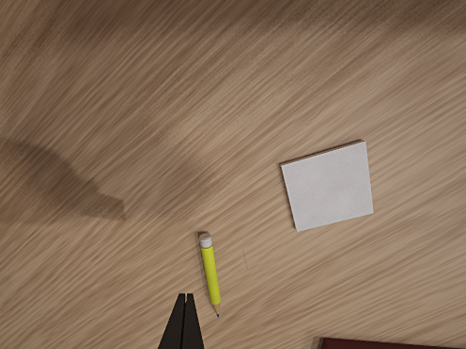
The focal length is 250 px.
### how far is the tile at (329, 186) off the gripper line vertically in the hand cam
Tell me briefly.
Should be 0.037 metres up.

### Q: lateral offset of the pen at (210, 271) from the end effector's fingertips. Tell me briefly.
0.014 metres right, approximately.

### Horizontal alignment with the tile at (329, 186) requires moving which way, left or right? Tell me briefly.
Right, judging by the image.

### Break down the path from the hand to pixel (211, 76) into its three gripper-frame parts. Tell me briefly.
0.014 metres right, 0.109 metres up and 0.078 metres forward.

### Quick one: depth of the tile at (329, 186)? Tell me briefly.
0.175 metres, roughly.

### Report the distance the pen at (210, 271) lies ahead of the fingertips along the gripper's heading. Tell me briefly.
Roughly 0.068 metres.

